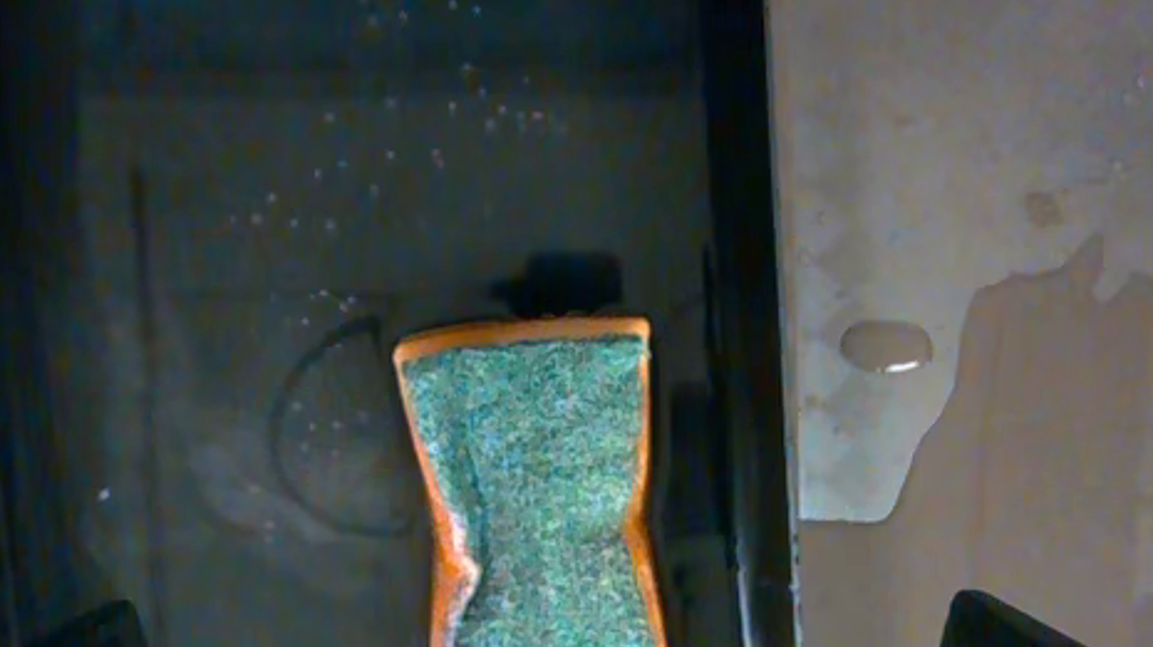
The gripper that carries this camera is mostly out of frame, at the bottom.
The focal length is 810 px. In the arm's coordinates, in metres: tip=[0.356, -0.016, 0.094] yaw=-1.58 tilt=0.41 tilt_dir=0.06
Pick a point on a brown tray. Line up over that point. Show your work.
Brown tray: pixel (1045, 159)
Where the gripper would land: (556, 503)
Gap right in the picture ≈ 0.114 m
Gap up in the picture ≈ 0.078 m
Picture right, in the arm's axes = (cos(yaw), sin(yaw)) = (cos(-1.58), sin(-1.58)) = (-0.009, -1.000)
Picture up, in the arm's axes = (-sin(yaw), cos(yaw)) = (1.000, -0.009)
Move = gap right * picture right + gap up * picture up = 0.114 * (-0.009, -1.000) + 0.078 * (1.000, -0.009) = (0.077, -0.115) m
Goal = tip + move = (0.356, -0.016) + (0.077, -0.115) = (0.433, -0.131) m
Distance to move = sqrt(0.077^2 + (-0.115)^2) = 0.138 m
Lined up to begin with (within 0.02 m)? 0.138 >= 0.02, so no
